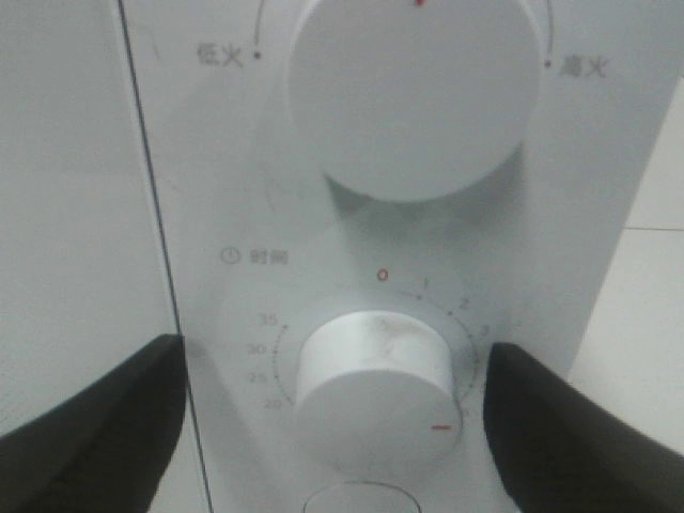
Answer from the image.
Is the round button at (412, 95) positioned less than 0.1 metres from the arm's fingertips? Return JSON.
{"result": true}
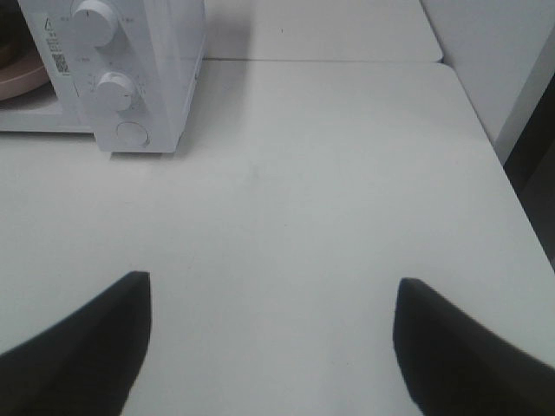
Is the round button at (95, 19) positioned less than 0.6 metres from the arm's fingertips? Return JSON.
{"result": true}
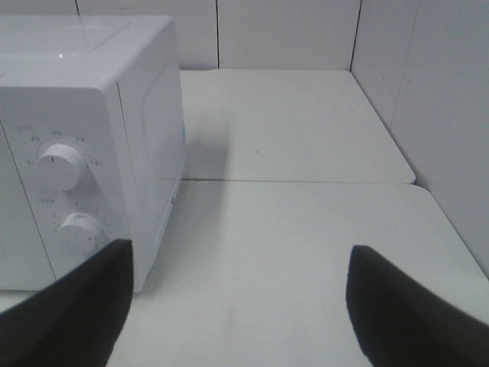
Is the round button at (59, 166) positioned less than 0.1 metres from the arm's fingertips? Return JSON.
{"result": false}
